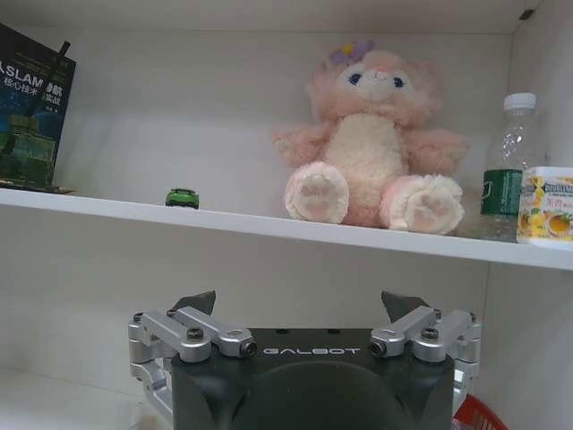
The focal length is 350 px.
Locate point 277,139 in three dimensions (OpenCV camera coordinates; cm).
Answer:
(-0.5, -10.4, 46.3)

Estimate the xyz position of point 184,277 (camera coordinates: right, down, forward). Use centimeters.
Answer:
(-17.2, 10.5, 62.0)

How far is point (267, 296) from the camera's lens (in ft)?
1.951

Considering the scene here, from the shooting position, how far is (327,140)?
1.546 feet

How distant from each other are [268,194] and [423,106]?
0.273 meters

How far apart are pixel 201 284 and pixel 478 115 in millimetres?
532

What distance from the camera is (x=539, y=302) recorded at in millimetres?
398

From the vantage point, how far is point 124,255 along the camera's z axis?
641mm

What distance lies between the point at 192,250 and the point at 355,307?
297 mm

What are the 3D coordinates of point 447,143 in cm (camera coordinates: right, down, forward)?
(20.8, -9.3, 44.0)

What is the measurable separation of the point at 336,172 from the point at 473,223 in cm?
22.1

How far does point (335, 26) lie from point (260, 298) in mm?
467

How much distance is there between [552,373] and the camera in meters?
0.360

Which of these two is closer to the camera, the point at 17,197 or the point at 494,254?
the point at 494,254

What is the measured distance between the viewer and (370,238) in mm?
336

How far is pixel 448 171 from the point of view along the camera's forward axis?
44.5 cm

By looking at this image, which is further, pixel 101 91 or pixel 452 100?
pixel 101 91

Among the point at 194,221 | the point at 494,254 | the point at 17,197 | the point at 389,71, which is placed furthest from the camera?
the point at 389,71

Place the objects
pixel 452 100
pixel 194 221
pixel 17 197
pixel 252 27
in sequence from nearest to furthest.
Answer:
pixel 194 221 < pixel 17 197 < pixel 452 100 < pixel 252 27

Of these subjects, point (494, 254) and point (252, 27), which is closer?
point (494, 254)

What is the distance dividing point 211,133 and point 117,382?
1.590 ft

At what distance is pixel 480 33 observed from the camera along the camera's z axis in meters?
0.545

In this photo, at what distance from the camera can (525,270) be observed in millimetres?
434
